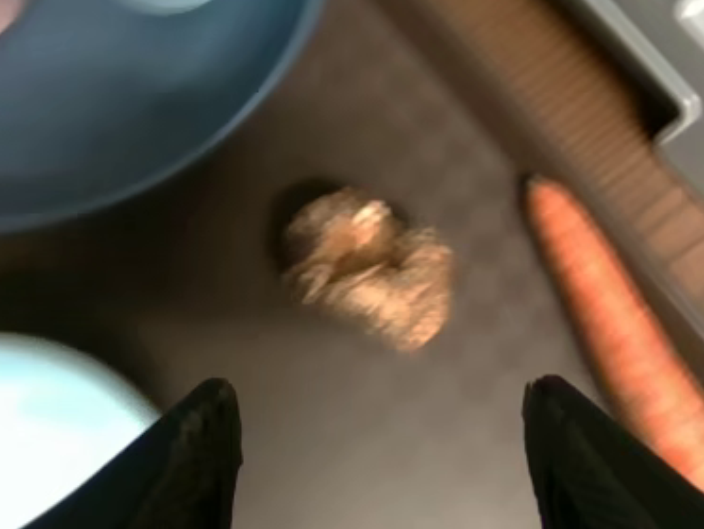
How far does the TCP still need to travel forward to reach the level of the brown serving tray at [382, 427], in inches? ~3.4 in
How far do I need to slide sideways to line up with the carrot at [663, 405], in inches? Right: 3.7 in
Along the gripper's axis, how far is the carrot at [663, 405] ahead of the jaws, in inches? ~3.2 in
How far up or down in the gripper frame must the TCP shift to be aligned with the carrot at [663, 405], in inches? Down: 3.2 in
